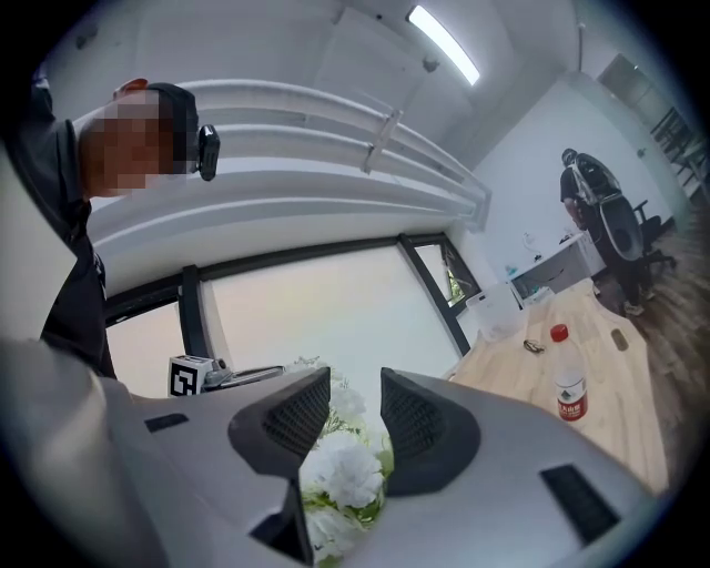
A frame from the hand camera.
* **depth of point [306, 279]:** 1050 millimetres
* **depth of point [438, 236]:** 1869 millimetres
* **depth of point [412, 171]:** 1092 millimetres
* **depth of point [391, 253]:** 1499 millimetres
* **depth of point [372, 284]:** 1253 millimetres
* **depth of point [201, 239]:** 591 millimetres
